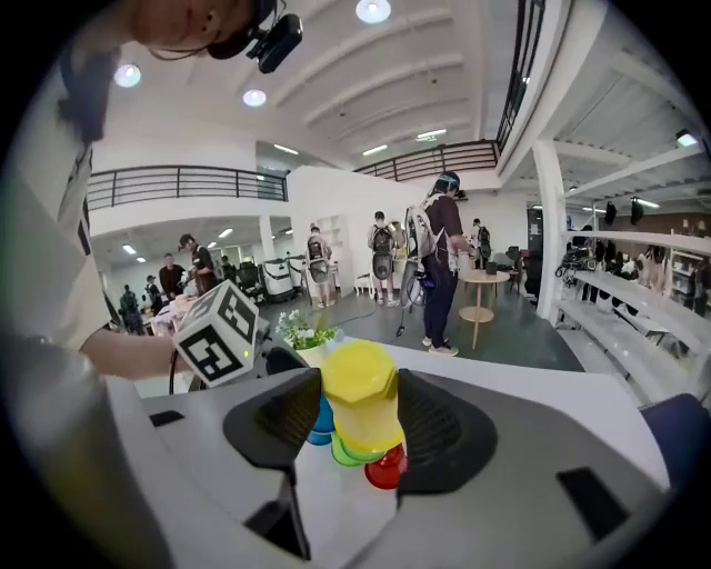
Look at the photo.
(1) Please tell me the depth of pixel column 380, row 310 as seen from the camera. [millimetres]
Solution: 2957 mm.
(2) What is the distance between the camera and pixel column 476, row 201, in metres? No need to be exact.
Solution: 4.28 m.
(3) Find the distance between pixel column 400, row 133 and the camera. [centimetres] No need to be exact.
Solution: 552 cm.
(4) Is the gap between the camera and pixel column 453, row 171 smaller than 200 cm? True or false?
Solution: False.
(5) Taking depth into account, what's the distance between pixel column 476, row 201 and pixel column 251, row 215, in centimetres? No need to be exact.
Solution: 655 cm.
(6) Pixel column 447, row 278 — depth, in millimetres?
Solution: 1254 mm.
